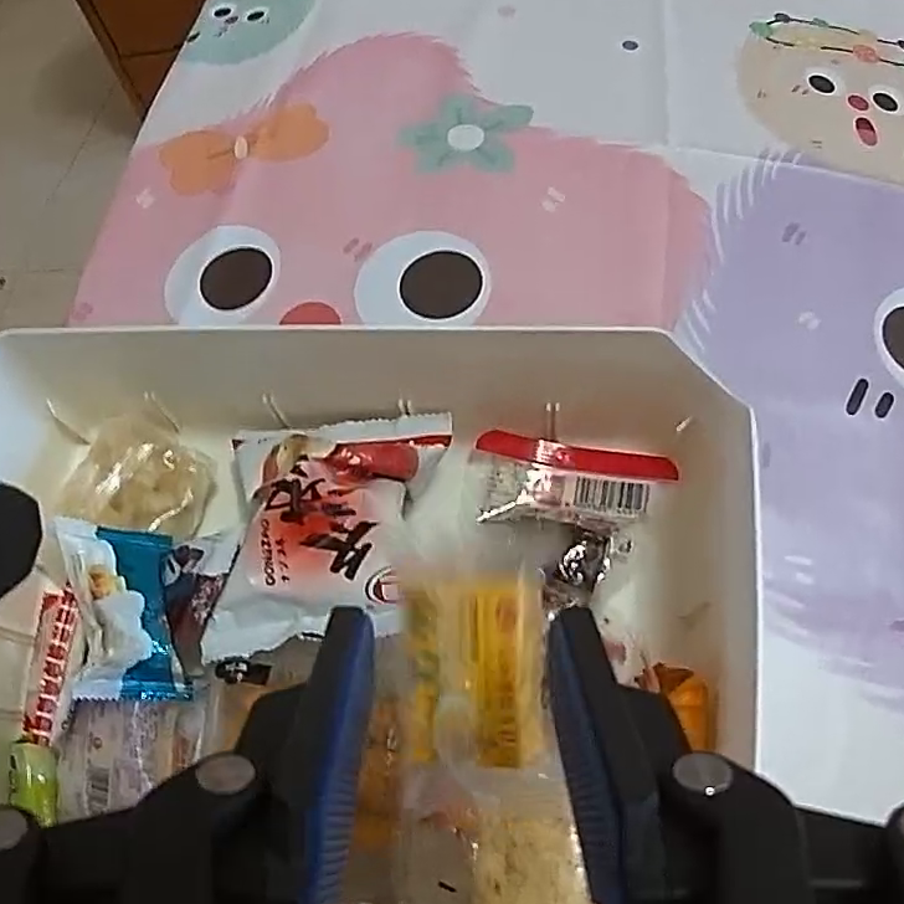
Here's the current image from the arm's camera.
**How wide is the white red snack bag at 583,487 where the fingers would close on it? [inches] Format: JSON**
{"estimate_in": 1.3}

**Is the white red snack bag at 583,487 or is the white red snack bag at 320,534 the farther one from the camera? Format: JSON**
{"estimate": "white red snack bag at 583,487"}

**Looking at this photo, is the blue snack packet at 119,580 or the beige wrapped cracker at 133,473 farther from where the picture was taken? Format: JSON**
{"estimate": "beige wrapped cracker"}

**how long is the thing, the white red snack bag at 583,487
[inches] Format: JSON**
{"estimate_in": 2.9}

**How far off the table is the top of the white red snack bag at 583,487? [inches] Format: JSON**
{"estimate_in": 0.7}

